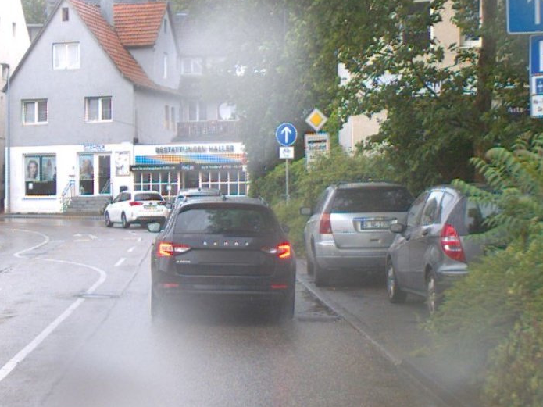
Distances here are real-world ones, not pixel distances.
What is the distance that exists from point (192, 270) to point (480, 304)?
5152mm

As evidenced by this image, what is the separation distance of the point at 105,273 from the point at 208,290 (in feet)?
32.5

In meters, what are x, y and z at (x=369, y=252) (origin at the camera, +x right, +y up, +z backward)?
(1.59, -0.77, -20.75)

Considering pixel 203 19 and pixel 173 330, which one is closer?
pixel 173 330

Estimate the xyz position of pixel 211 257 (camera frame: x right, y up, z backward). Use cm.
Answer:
(-68, -57, -1409)

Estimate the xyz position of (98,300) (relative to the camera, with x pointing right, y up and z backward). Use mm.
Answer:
(-2456, -1309, -17785)

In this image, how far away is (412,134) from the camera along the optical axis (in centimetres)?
2728

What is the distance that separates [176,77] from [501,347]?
226ft

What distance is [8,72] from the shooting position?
7715 centimetres

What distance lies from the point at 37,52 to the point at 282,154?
38078mm

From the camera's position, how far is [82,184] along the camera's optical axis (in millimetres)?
69683

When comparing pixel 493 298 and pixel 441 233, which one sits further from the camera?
pixel 441 233

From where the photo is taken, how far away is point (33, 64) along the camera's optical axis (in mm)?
70230

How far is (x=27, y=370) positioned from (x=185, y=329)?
335cm

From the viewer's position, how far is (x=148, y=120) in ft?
233

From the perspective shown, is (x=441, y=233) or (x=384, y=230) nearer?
(x=441, y=233)

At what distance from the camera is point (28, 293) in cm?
1926

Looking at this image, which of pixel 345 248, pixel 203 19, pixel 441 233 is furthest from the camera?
pixel 203 19

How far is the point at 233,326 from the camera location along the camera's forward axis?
14.4m

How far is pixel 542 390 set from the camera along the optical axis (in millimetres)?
8388

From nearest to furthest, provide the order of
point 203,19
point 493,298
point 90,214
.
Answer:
point 493,298, point 203,19, point 90,214

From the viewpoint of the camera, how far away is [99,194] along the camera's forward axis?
69.4m

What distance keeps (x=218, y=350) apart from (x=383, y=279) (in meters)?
10.0
